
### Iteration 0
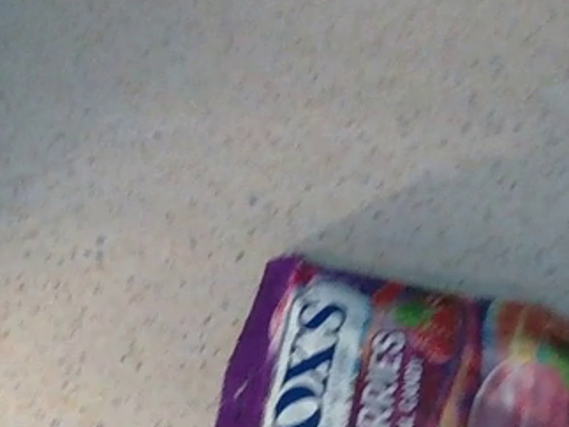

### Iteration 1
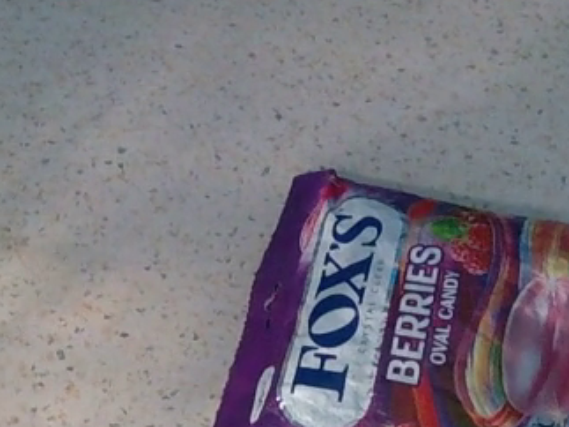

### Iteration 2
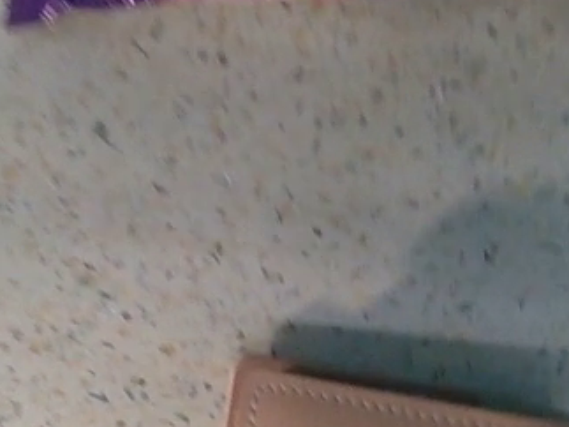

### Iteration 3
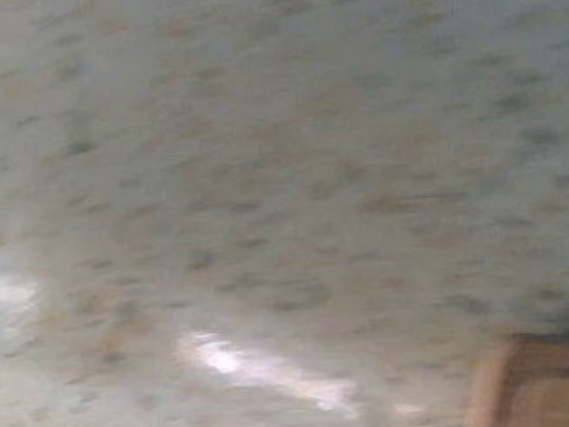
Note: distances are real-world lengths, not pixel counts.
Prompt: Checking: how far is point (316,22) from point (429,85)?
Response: 18 mm.

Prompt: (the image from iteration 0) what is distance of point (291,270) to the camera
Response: 301 mm.

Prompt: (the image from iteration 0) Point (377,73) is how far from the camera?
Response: 382 mm.

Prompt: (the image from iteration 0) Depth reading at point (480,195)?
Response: 332 mm.

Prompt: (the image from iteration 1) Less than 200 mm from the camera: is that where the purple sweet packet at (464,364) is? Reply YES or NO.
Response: NO.

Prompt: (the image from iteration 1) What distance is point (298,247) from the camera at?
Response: 289 mm.

